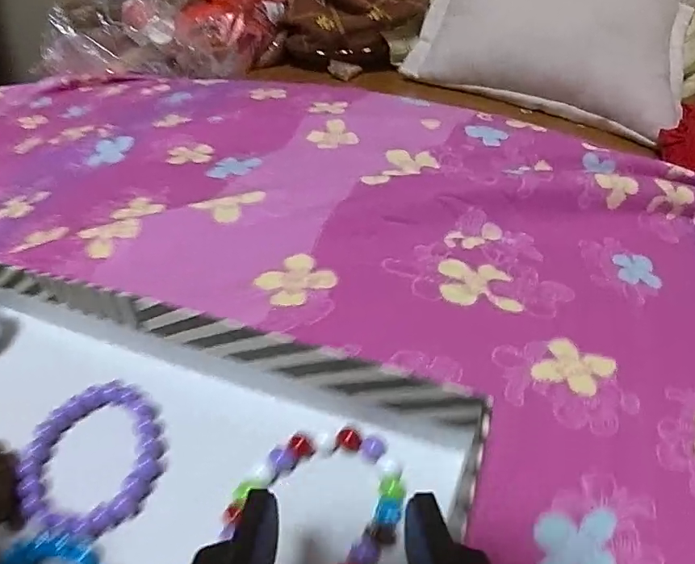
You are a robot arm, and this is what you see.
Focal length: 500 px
Input: what depth is pixel (520, 475) at
(in inches) Tell me briefly.
Output: 6.8 inches, roughly.
Input: Which sits closer to the camera, pixel (475, 503) or pixel (379, 269), in this frame? Tell me briefly.
Output: That would be pixel (475, 503).
Input: What's the depth to pixel (600, 92)? (in inches) Tell me briefly.
Output: It's 22.8 inches away.
